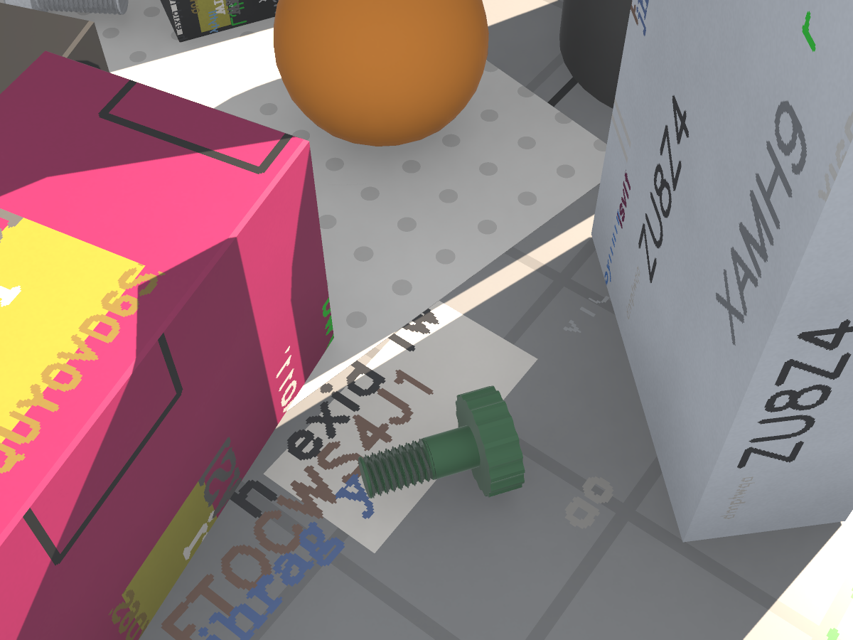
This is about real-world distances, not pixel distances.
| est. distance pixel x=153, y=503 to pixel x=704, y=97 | 13.1 cm |
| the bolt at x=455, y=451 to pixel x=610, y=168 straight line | 8.3 cm |
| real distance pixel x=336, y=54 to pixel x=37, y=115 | 8.3 cm |
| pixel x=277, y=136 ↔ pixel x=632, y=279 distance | 9.3 cm |
